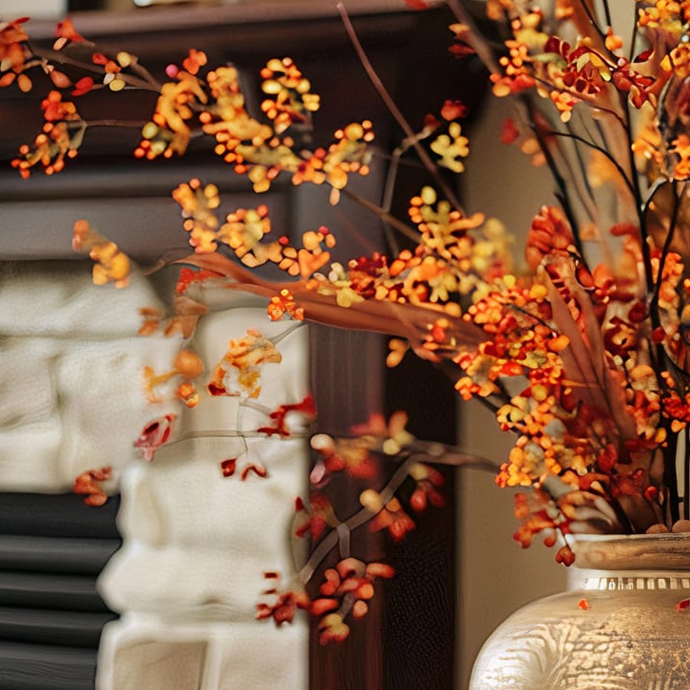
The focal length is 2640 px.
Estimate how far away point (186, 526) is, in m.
2.445
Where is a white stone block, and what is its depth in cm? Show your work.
Location: (203, 531)
Endpoints: (104, 594), (306, 462)
Apparent span = sqrt((306 - 104)^2 + (594 - 462)^2) = 241 px
Actual span: about 22.4 cm
Distance from the camera = focal length * actual span / apparent span = 2640 * 22.4 / 241 = 245.4 cm
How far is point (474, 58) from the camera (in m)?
2.370
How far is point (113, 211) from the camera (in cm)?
249.0
